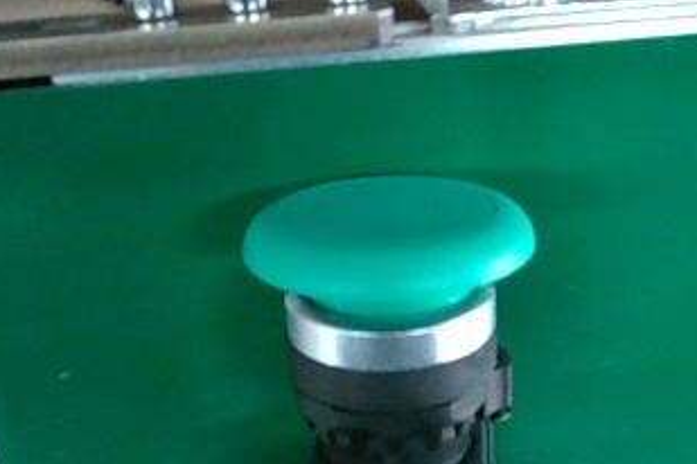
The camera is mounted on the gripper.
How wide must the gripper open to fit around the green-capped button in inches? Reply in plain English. For the green-capped button, the width is 1.5 inches.
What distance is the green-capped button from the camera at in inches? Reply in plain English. The estimated depth of the green-capped button from the camera is 4.4 inches.
